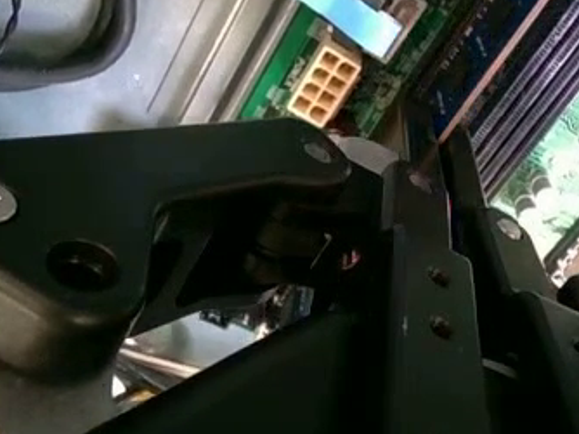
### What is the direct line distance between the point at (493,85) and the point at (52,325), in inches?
About 4.9 inches

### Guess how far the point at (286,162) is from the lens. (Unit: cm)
About 10.5 centimeters

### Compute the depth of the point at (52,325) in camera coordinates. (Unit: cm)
About 6.8 centimeters

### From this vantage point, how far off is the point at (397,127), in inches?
About 6.0 inches

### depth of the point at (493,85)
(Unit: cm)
About 16.1 centimeters

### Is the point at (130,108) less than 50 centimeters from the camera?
Yes

